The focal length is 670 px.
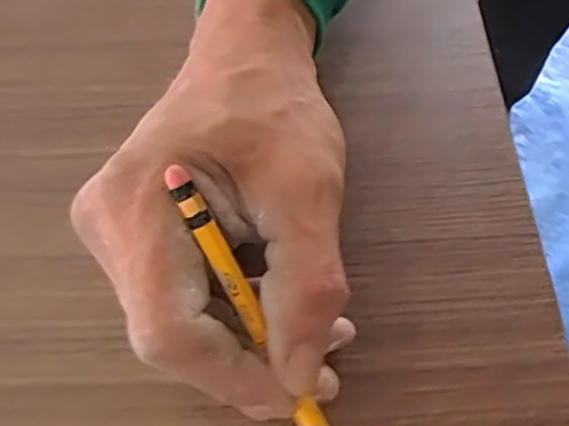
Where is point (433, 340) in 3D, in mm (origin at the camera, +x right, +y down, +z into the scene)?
(60, 52, 266)

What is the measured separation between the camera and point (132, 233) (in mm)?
206

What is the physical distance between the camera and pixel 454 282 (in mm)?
279

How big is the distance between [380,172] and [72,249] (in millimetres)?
138

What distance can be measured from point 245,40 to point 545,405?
0.179m

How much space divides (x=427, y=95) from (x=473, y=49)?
0.042 metres

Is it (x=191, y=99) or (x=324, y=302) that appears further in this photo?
(x=191, y=99)

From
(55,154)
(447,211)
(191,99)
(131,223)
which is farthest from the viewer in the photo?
(55,154)

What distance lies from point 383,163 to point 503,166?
0.057 m

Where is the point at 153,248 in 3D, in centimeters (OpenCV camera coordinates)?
(-3.8, 1.1, 20.2)

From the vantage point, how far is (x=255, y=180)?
0.219m

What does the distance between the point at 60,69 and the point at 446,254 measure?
0.214 metres

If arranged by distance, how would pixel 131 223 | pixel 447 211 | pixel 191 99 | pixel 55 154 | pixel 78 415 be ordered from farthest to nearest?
pixel 55 154 > pixel 447 211 > pixel 78 415 > pixel 191 99 > pixel 131 223

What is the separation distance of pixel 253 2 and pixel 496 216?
139 millimetres

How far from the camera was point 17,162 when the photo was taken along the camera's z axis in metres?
0.323

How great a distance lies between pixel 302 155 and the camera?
0.225m

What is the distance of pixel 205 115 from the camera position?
22.2 centimetres

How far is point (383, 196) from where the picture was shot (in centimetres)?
29.8

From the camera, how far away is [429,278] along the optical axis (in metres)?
0.280

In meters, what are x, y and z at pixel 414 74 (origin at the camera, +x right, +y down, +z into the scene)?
(0.067, -0.071, 0.341)

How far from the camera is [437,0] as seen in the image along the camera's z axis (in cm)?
36.6

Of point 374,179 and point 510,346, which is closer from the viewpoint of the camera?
point 510,346
